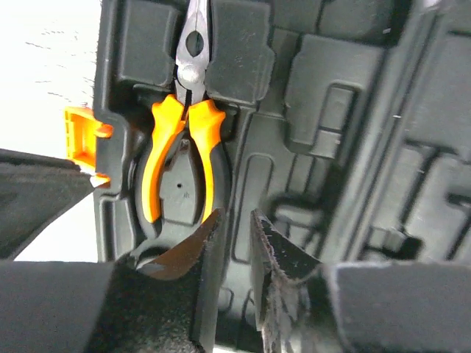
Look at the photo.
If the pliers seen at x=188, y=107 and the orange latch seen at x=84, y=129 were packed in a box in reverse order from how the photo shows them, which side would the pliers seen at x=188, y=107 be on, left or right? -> left
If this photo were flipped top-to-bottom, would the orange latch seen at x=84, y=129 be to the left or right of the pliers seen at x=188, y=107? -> left
